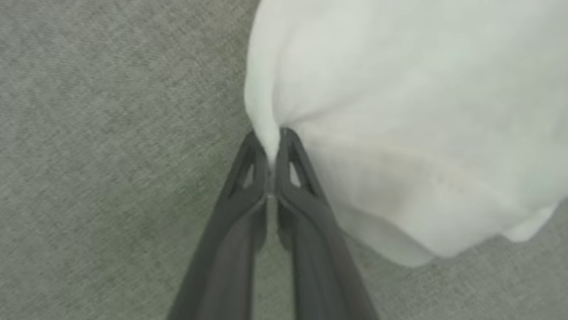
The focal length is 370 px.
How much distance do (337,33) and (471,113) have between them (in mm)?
44

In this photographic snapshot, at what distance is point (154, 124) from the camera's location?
0.351ft

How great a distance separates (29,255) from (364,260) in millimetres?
112

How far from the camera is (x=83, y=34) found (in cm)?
10.0

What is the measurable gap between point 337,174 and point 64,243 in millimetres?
92

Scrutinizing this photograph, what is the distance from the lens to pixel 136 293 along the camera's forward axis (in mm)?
124

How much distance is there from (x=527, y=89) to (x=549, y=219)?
0.134 feet

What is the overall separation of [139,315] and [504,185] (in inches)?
4.77

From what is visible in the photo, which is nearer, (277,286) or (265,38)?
(265,38)

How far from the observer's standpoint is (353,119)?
0.106 m

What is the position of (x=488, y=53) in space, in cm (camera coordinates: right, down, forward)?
(5.5, -2.9, 10.0)

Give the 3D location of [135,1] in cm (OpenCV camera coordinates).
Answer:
(-4.2, -4.5, 9.7)

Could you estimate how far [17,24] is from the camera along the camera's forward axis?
0.100 m

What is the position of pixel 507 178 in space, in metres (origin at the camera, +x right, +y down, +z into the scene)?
(0.063, 0.005, 0.108)

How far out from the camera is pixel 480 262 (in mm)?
120

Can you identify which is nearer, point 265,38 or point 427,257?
point 265,38

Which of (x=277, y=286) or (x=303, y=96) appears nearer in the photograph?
(x=303, y=96)

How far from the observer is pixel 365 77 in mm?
101

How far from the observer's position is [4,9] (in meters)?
0.099

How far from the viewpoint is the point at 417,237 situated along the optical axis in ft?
0.363
